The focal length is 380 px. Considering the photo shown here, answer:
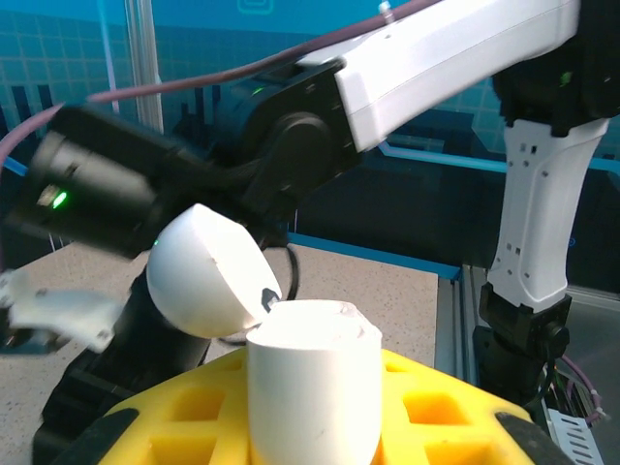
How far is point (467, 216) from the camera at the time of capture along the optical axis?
0.734 m

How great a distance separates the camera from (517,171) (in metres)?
0.343

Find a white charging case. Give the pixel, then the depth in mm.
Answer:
[310,378], 50 mm

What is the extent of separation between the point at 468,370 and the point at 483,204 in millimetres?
340

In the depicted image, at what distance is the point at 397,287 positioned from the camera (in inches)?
26.64

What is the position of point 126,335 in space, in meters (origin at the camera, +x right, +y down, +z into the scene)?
(-0.103, 0.058, 0.211)

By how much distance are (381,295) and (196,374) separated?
1.961 feet

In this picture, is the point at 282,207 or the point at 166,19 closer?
the point at 282,207

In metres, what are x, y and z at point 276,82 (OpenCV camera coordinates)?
(-0.018, -0.078, 0.197)

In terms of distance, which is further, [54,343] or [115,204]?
[54,343]

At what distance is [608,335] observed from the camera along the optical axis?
1.953 ft

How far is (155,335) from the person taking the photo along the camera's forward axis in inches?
8.16

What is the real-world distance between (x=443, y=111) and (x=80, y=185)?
25.44 inches

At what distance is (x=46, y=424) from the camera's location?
189mm

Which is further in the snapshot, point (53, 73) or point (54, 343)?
point (53, 73)

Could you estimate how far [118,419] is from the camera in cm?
6.0

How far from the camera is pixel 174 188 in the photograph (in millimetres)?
191

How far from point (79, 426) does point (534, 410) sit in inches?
18.22
